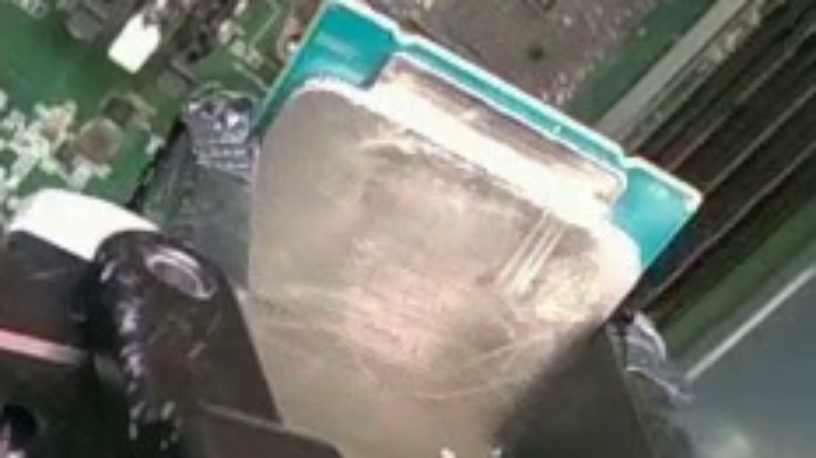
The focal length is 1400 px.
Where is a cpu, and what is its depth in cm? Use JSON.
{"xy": [429, 260], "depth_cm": 14.4}
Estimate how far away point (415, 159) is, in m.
0.137
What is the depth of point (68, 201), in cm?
12.7
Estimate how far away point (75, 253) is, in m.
0.120
